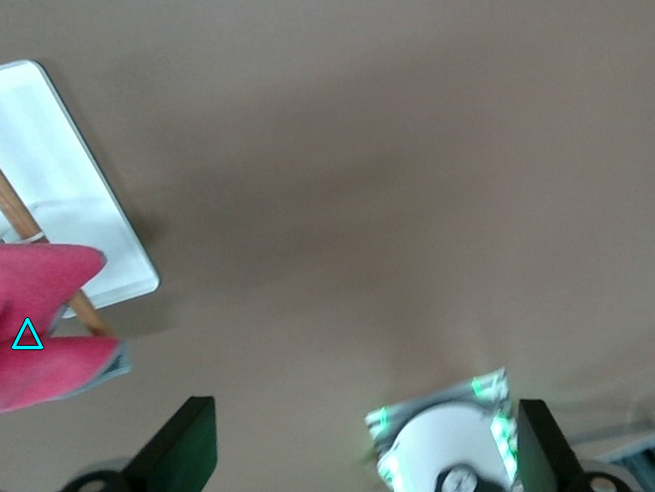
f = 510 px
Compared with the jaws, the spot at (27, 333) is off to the left.
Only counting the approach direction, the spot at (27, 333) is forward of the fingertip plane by 9 inches.
